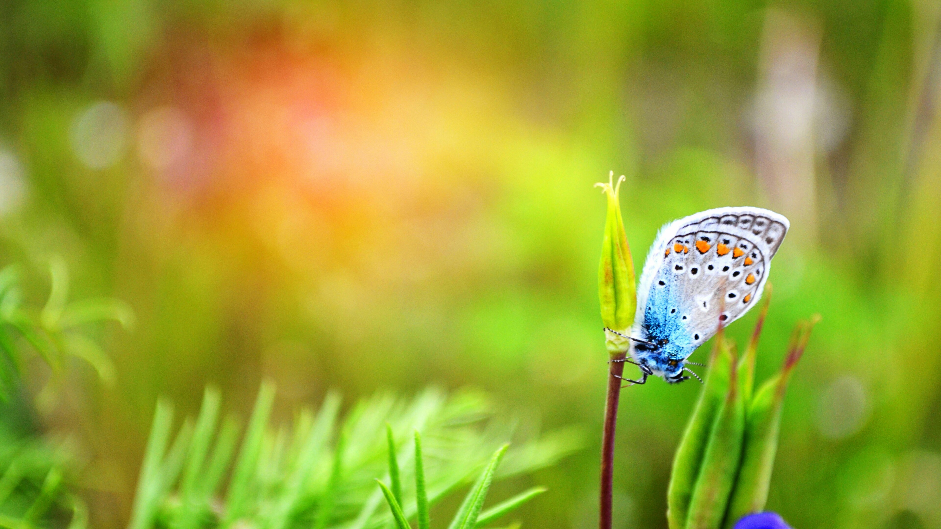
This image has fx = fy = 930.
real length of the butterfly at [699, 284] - 20 millimetres
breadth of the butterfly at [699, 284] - 11 millimetres
